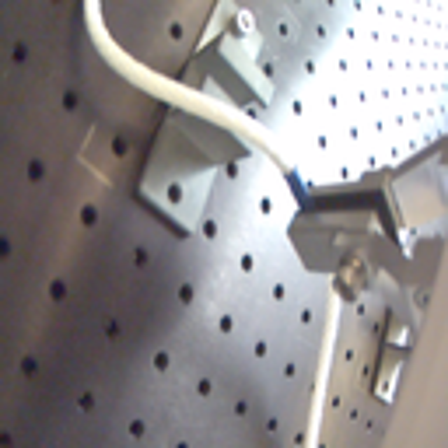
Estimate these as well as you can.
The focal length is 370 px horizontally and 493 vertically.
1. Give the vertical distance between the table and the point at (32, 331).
0 mm
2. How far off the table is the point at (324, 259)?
55 mm
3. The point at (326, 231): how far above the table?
61 mm
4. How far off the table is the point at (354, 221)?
71 mm
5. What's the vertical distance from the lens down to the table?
138 mm
